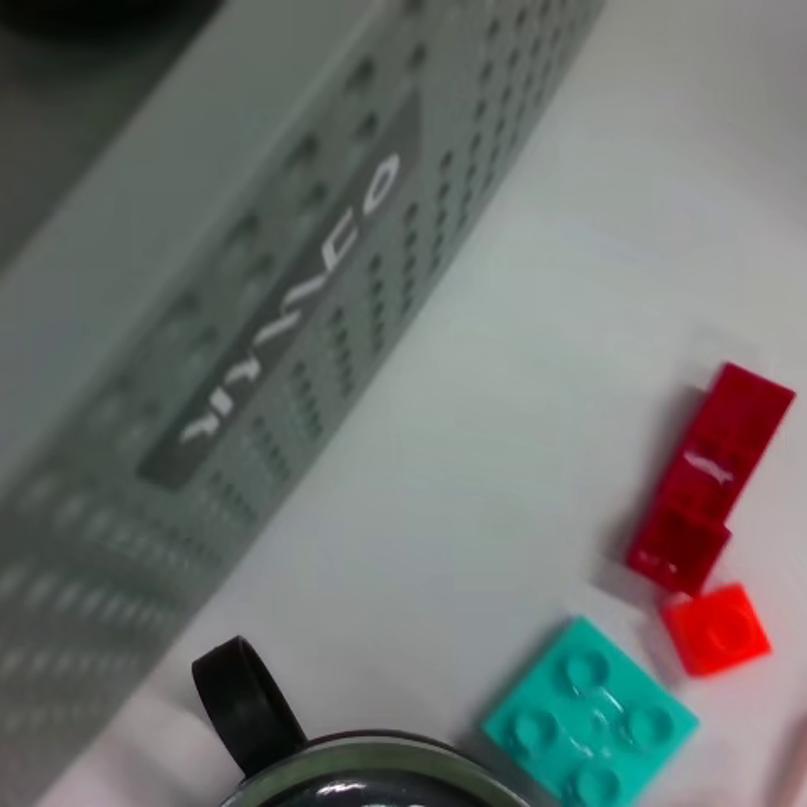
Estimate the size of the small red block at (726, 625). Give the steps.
Real size ≈ 1.8 cm
Opposite edges: (675, 646), (755, 615)
Size in the image = √((755 − 675)² + (646 − 615)²) = 86 px
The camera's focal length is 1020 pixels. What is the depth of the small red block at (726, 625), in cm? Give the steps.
Depth = focal length × real size ÷ size in the image = 1020 × 1.8 ÷ 86 = 21.3 cm
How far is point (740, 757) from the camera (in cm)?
21.7
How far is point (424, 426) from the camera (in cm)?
23.6
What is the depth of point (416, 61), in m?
0.119
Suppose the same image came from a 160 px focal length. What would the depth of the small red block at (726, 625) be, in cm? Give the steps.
Depth = focal length × real size ÷ size in the image = 160 × 1.8 ÷ 86 = 3.3 cm
